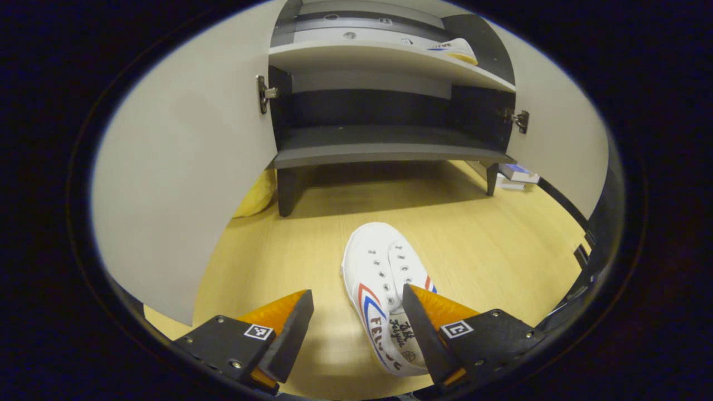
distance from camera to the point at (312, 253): 257 millimeters
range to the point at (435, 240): 265 millimeters
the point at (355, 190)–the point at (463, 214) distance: 241 millimeters
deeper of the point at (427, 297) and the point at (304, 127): the point at (304, 127)
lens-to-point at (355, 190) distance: 392 millimeters
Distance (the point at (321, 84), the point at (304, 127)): 159 millimeters
